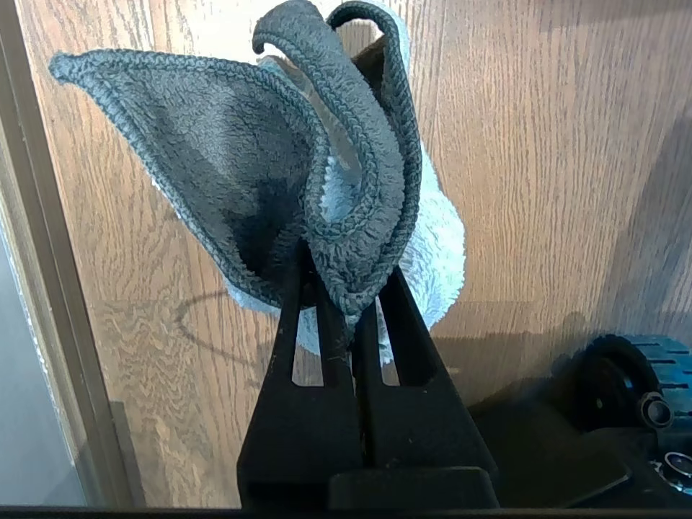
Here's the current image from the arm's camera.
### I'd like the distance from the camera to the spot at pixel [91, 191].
Roughly 0.447 m.

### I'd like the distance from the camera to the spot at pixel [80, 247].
Roughly 0.469 m.

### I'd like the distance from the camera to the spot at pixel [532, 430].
Roughly 0.471 m.

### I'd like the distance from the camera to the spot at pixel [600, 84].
Roughly 0.450 m.

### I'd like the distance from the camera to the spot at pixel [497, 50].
Roughly 0.431 m.

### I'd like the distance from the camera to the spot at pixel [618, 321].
Roughly 0.557 m.

